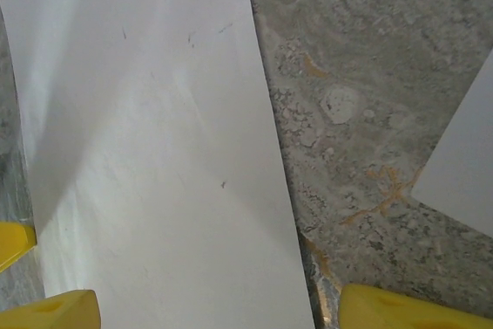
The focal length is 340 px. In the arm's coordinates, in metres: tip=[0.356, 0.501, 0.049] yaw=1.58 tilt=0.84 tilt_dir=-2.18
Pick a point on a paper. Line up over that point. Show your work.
Paper: pixel (158, 192)
Where the gripper would land: (272, 281)
Offset right in the picture: about -0.058 m
Offset up in the picture: about 0.030 m
Picture right, in the arm's axes = (cos(yaw), sin(yaw)) = (cos(1.58), sin(1.58)) = (-0.009, 1.000)
Picture up, in the arm's axes = (-sin(yaw), cos(yaw)) = (-1.000, -0.009)
Move = offset right * picture right + offset up * picture up = -0.058 * (-0.009, 1.000) + 0.030 * (-1.000, -0.009) = (-0.029, -0.058) m
Target = tip + move = (0.356, 0.501) + (-0.029, -0.058) = (0.327, 0.443) m
Distance to move = sqrt((-0.029)^2 + (-0.058)^2) = 0.065 m
Lined up already (within 0.02 m)? 0.065 >= 0.02, so no
